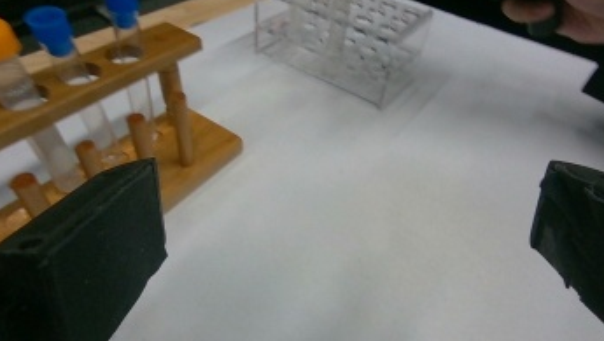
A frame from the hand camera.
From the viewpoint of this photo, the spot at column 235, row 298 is 0.22 m away.
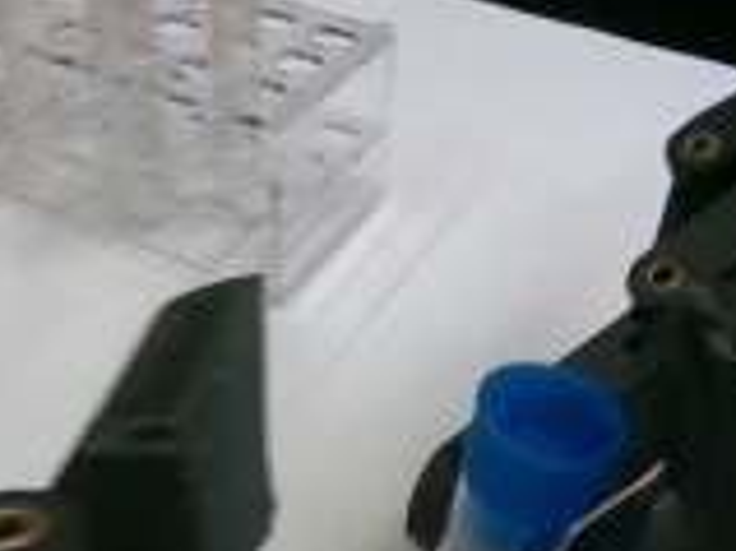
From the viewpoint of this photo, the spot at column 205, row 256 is 0.36 m away.
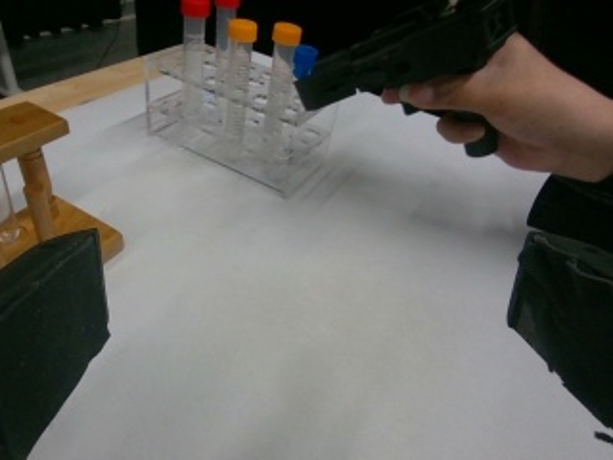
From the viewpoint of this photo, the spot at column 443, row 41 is 0.24 m away.
